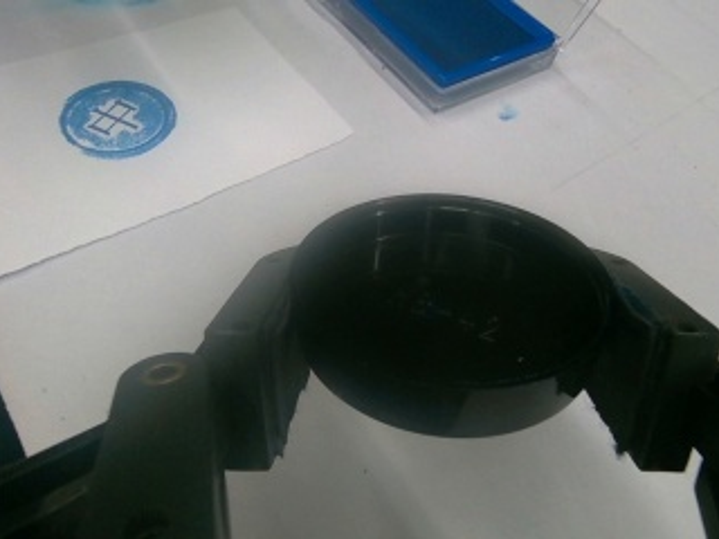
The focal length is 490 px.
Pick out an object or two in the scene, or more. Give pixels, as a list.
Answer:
- round black cap (452, 313)

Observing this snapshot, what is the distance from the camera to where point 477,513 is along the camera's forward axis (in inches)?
5.53

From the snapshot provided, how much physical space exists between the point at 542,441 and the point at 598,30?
0.858 ft

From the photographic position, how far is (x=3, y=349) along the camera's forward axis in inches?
6.03

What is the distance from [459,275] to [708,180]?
19.8cm

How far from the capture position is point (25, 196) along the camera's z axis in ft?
0.596

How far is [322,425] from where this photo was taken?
0.492ft

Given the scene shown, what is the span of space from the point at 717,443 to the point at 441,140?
0.589 ft

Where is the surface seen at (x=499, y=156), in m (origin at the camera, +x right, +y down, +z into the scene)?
(0.065, -0.052, 0.221)

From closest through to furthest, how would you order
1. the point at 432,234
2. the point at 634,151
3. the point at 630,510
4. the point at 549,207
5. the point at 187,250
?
the point at 432,234 → the point at 630,510 → the point at 187,250 → the point at 549,207 → the point at 634,151

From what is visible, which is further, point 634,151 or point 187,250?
point 634,151

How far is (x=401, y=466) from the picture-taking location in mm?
146

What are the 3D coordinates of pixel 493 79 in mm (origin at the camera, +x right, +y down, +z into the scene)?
(67, -95, 238)

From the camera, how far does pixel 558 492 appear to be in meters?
0.145

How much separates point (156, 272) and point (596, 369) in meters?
0.142

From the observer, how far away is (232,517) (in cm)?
13.4

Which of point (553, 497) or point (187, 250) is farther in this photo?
point (187, 250)

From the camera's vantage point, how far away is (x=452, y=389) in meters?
0.070
